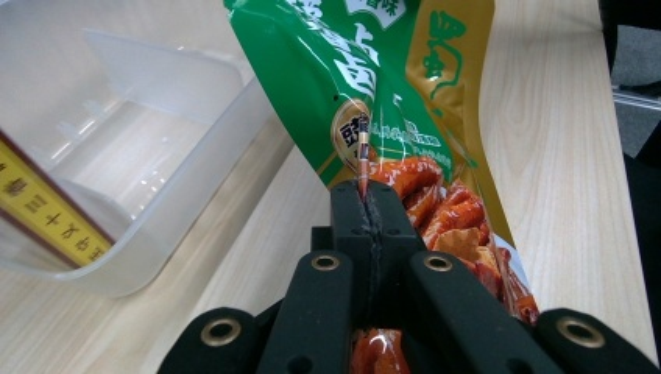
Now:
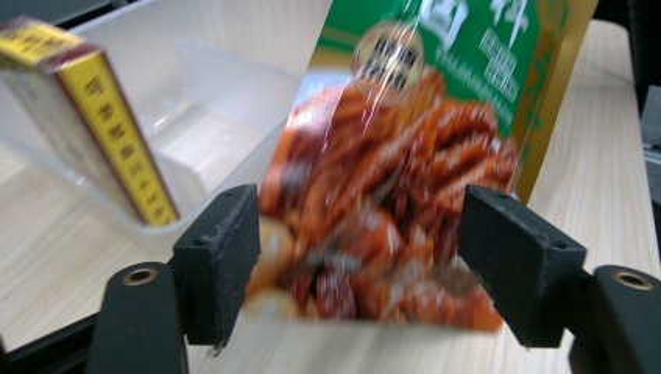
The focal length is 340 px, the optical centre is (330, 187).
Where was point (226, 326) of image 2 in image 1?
on the gripper
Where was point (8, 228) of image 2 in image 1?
out of view
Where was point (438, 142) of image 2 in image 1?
moved
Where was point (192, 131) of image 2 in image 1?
[126, 135]
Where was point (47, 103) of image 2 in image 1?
out of view
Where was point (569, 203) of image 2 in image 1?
[542, 174]
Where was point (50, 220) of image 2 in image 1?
out of view
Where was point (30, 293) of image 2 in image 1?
out of view
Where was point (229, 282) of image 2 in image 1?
on the gripper
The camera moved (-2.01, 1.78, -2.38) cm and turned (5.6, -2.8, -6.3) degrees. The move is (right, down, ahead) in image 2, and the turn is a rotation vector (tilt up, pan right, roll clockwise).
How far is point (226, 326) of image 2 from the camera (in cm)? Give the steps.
Same point in image 1: it moves with the camera, so can't triangulate
Depth by eye ≈ 7.5 cm
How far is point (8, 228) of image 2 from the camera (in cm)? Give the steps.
Same point in image 1: out of view, so can't triangulate
Depth by eye ≈ 22.9 cm
